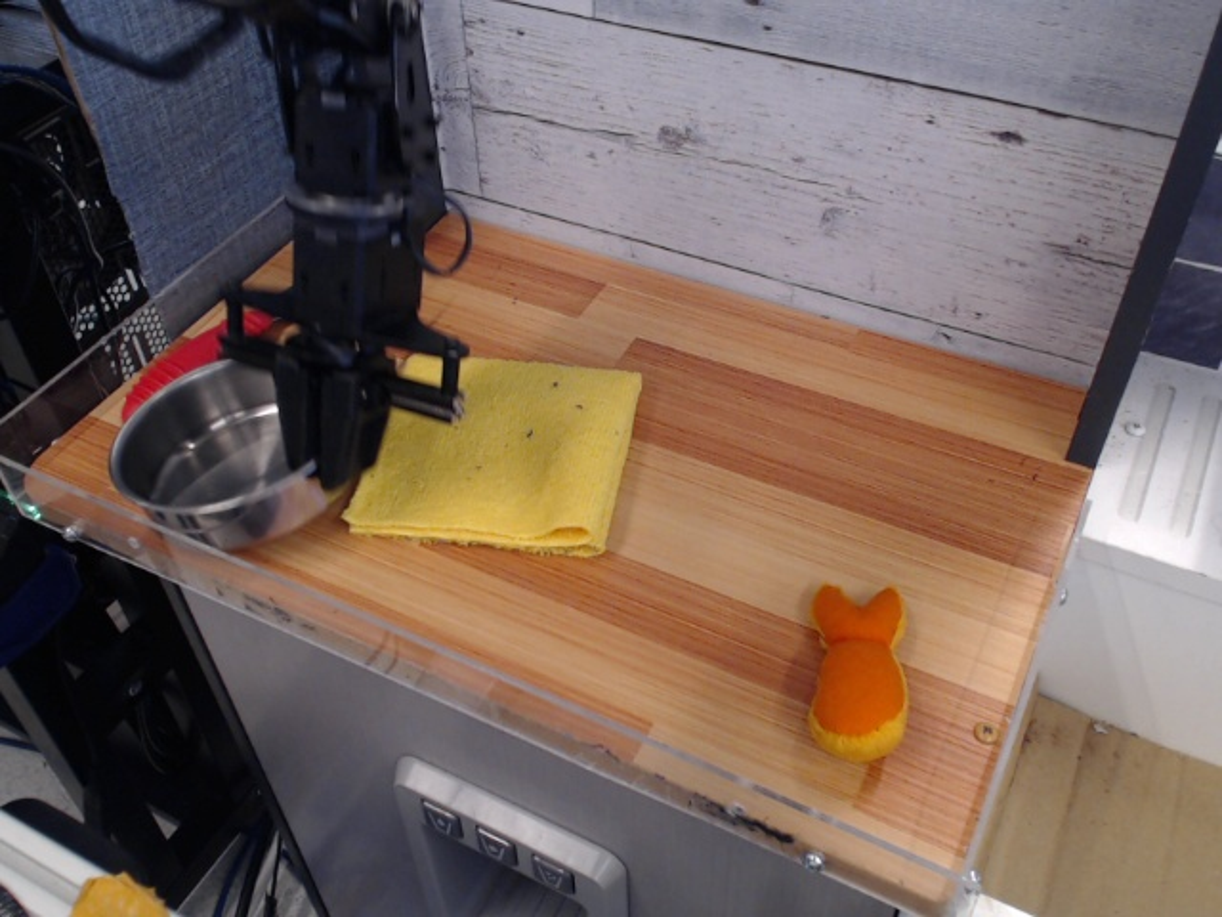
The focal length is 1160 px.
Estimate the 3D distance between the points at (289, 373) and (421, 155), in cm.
9.2
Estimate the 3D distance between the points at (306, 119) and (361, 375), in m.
0.089
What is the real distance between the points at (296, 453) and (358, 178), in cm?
11.0
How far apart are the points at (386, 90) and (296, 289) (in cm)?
7.6
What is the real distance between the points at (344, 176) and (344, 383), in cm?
7.2
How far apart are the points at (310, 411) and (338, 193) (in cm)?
8.5
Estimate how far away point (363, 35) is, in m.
0.333
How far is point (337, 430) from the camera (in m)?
0.424
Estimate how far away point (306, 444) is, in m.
0.435
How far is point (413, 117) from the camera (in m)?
0.389
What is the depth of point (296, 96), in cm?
37.9
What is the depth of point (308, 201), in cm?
38.9
